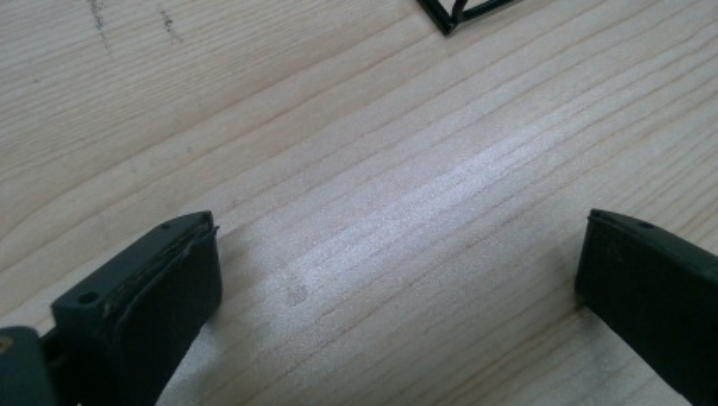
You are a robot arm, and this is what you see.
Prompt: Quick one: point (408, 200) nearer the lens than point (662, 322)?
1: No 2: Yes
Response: 1

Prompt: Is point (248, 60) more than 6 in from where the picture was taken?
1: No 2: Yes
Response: 1

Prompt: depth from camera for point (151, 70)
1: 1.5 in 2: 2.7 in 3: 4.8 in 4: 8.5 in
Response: 3

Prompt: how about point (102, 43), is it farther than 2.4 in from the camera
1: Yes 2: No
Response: 1

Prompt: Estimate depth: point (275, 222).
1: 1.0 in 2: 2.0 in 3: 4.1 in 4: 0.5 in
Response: 3

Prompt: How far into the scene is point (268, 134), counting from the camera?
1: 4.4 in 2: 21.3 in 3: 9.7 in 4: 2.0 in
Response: 1

